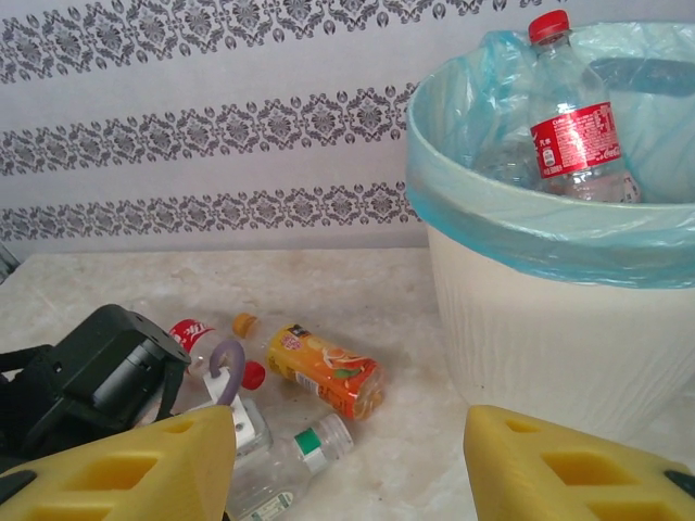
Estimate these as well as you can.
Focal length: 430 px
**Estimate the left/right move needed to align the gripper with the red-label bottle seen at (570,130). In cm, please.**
17.7 cm right

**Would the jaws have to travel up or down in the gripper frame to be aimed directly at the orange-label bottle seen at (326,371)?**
Down

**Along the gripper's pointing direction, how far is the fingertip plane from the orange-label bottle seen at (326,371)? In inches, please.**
About 11.0 in

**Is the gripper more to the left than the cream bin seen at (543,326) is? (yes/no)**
Yes

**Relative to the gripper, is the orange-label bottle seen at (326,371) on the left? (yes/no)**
Yes

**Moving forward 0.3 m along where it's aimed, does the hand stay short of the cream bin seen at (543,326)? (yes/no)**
No

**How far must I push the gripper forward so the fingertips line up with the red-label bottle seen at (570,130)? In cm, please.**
About 27.8 cm

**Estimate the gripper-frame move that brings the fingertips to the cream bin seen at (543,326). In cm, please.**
12.7 cm right, 8.4 cm down and 16.3 cm forward

